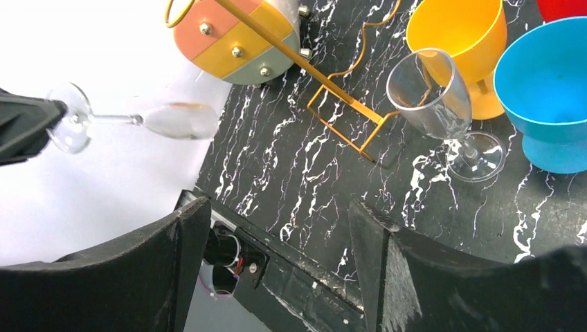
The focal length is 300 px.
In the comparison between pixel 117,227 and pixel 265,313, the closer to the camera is pixel 265,313.
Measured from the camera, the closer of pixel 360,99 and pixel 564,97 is pixel 564,97.
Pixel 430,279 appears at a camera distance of 6.4 centimeters.
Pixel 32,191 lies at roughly 62.2 centimeters from the camera.
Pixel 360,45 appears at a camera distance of 56.4 centimeters.
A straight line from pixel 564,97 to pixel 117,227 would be 87.5 centimeters long.
